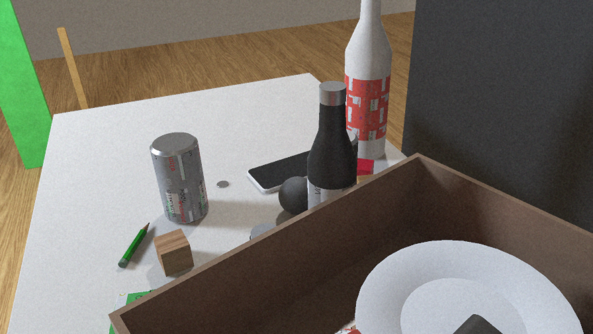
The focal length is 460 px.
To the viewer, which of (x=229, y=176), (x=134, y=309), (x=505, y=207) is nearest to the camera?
(x=134, y=309)

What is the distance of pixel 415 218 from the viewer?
2.036ft

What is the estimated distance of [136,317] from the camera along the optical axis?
389 mm

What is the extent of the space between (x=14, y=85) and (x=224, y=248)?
7.538 feet

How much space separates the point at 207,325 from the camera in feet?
1.479

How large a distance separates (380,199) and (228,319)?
22.9 cm

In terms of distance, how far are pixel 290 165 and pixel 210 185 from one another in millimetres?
140

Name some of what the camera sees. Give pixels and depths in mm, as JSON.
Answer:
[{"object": "ball", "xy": [294, 195], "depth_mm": 644}, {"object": "block", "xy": [173, 252], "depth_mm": 570}, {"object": "pencil", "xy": [133, 247], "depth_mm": 618}, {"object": "can", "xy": [180, 177], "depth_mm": 627}]

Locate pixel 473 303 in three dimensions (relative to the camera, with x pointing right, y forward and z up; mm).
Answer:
(164, 421, -126)

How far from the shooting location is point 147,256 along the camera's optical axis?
61.6 centimetres

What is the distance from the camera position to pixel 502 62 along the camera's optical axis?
3.187 feet

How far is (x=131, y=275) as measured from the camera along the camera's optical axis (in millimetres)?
586

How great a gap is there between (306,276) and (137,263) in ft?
0.774

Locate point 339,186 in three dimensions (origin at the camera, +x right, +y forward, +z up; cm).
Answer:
(4.9, 52.8, -2.3)

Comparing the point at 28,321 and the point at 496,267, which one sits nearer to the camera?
the point at 496,267

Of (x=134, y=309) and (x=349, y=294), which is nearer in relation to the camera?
(x=134, y=309)

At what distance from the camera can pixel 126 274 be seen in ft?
1.928

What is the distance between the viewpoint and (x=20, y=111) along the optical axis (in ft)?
8.055
